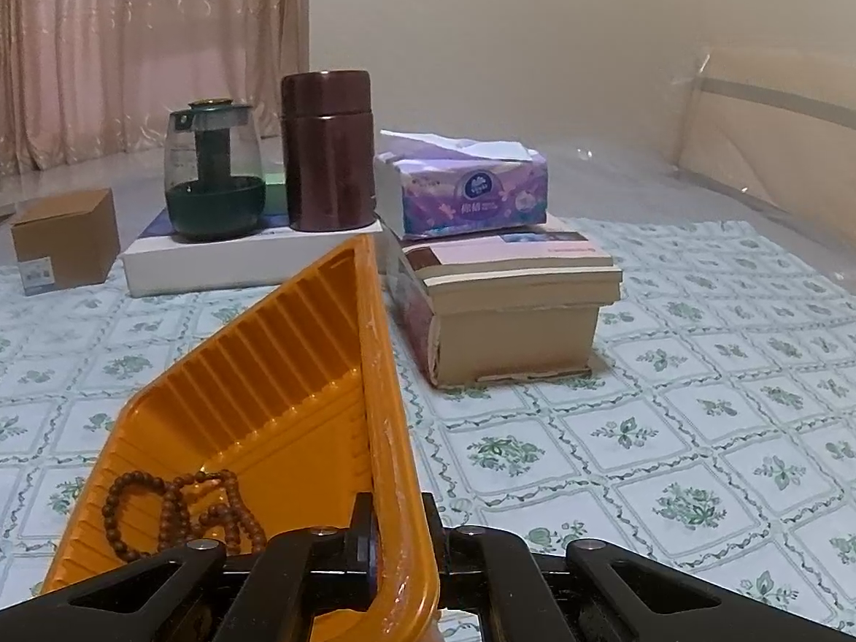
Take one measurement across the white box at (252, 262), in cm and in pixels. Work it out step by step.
True size ~ 5.8 cm
Opposite edges: (250, 236), (254, 286)
Size in pixels = sqrt((254 - 250)**2 + (286 - 236)**2) = 50 px
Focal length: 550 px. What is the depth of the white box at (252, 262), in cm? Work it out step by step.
Distance from the camera = focal length * true size / size in pixels = 550 * 5.8 / 50 = 63.8 cm
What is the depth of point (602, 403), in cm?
41.8
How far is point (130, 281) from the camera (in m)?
0.589
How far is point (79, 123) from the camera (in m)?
1.742
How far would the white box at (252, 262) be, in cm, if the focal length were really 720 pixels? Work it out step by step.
Distance from the camera = focal length * true size / size in pixels = 720 * 5.8 / 50 = 83.5 cm
